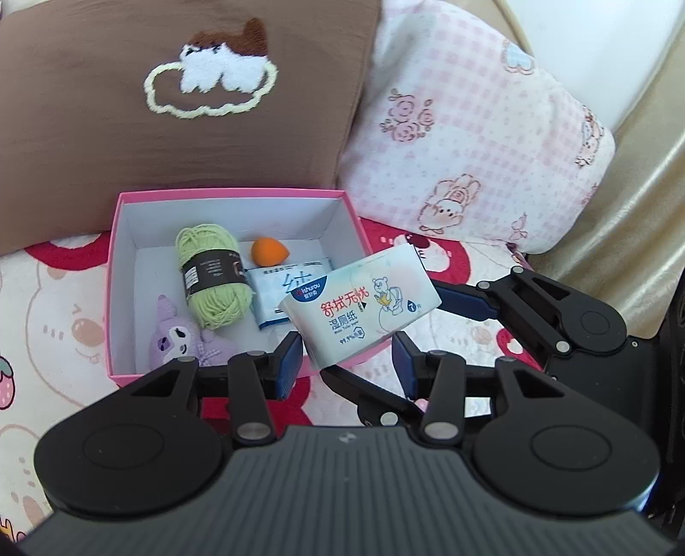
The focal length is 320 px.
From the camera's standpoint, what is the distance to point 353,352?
152 mm

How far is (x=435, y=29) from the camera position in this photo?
32.3 cm

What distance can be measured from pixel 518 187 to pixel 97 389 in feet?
2.452

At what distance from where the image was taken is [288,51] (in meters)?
0.301

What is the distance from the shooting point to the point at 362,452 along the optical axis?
0.054 meters

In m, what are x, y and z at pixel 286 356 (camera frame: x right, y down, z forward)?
(-0.022, 0.035, 0.115)

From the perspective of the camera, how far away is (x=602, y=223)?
27.14 inches

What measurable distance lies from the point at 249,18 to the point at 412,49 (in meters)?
0.212

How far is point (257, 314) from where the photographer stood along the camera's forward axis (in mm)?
385

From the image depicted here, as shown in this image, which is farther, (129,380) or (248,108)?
(248,108)

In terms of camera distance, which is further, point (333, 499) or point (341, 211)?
point (341, 211)

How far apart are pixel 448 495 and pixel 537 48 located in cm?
76.4

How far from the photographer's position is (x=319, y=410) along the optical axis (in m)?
0.354

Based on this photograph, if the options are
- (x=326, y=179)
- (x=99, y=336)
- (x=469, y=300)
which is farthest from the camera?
(x=326, y=179)

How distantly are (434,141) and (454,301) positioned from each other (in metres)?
0.337

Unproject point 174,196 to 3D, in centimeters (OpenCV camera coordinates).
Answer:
(-19.5, -7.7, 32.4)

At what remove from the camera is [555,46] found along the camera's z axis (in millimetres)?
464

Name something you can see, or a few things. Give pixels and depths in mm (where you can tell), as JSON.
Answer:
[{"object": "purple plush", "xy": [180, 342], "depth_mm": 301}, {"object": "orange sponge", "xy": [268, 252], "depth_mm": 414}, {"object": "brown pillow", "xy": [171, 107], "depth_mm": 292}, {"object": "white wet wipes pack", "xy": [360, 308], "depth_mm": 160}, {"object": "blue tissue pack", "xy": [278, 295]}, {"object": "pink checked pillow", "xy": [471, 128], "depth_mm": 437}]
